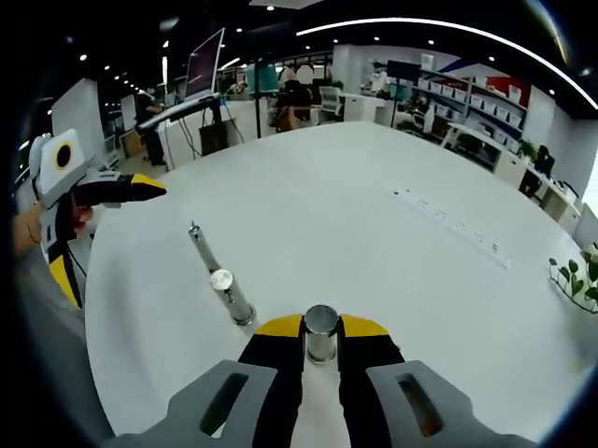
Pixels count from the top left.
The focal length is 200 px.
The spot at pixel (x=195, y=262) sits 220 mm from the camera.
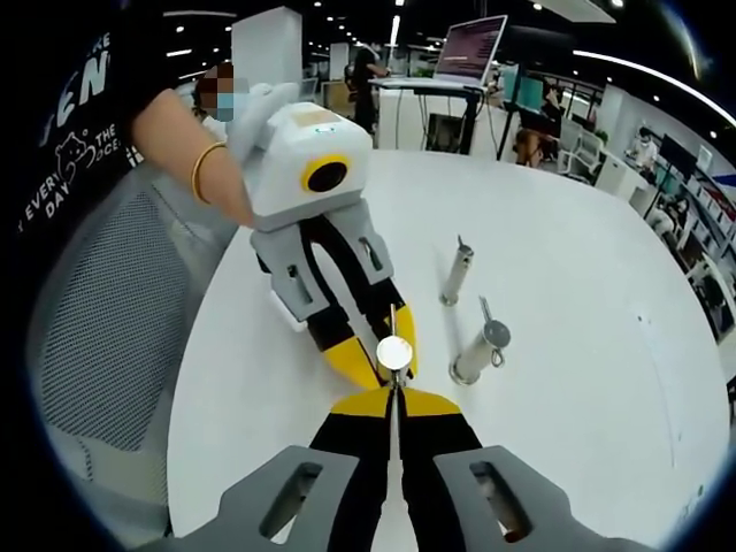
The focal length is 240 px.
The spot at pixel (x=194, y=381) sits 158 mm from the camera.
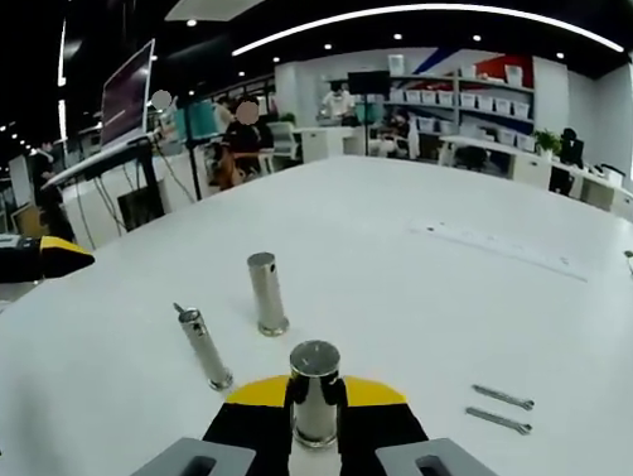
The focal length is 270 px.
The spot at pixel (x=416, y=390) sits 145 mm from the camera.
